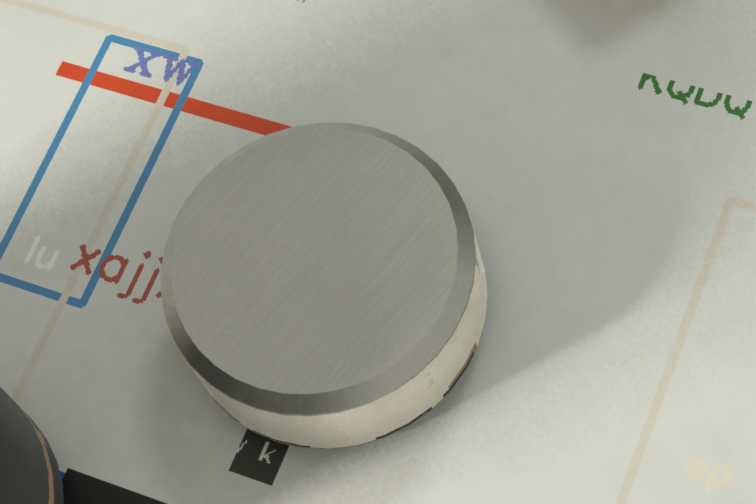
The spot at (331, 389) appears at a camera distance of 0.483 metres.
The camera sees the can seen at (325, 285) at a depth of 0.496 metres.
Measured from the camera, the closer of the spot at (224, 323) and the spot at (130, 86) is the spot at (224, 323).
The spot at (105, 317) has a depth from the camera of 0.542 metres.
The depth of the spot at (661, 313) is 0.514 metres.
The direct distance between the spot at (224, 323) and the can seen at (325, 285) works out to 0.028 metres.
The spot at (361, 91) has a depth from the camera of 0.560 metres.
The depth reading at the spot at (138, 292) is 0.544 metres.
